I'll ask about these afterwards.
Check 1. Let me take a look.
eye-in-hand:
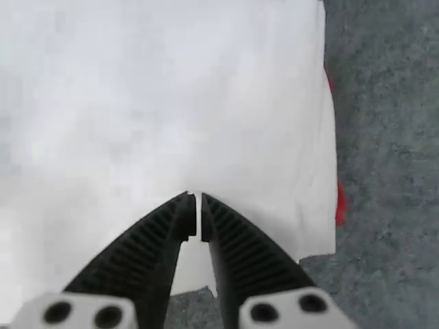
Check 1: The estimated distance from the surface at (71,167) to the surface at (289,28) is 11.4 cm.
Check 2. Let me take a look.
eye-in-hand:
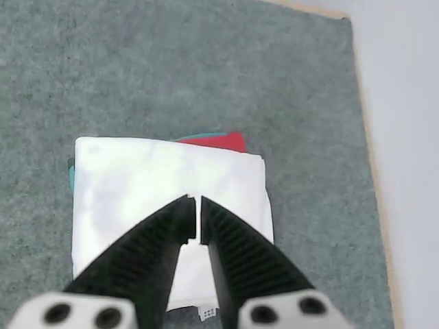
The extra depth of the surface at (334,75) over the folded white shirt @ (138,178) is 16.8 cm.
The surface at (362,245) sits 38.3 cm from the camera.
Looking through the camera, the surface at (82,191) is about 24.6 cm away.
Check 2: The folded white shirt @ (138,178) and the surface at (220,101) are 14.6 cm apart.
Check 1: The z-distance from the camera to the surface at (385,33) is 19.7 cm.
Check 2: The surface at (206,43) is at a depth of 36.5 cm.
